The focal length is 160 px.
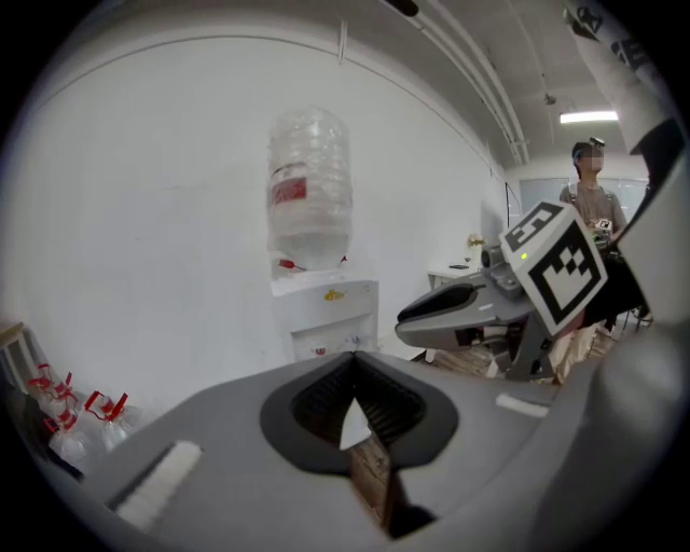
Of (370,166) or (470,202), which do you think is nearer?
(370,166)

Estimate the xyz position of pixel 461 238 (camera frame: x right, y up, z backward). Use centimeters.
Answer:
(103.3, 31.9, -125.4)

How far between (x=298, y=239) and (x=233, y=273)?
0.31 meters

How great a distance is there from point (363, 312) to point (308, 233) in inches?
10.16

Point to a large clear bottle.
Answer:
[309,189]

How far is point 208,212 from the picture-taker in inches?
17.20

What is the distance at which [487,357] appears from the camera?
1.06 metres

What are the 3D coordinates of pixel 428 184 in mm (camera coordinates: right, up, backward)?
(553, 604, -942)

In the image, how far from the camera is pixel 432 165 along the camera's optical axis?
951 millimetres

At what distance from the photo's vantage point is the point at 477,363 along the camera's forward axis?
40.25 inches

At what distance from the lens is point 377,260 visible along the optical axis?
808 millimetres

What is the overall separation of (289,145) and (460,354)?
1.76 m

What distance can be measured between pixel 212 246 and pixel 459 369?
1674 mm

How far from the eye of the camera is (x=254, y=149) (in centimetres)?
46.9

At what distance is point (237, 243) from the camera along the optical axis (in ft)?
1.64

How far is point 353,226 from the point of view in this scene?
2.349 feet

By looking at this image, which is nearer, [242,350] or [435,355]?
[242,350]

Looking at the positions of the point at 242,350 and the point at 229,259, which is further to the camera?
the point at 242,350
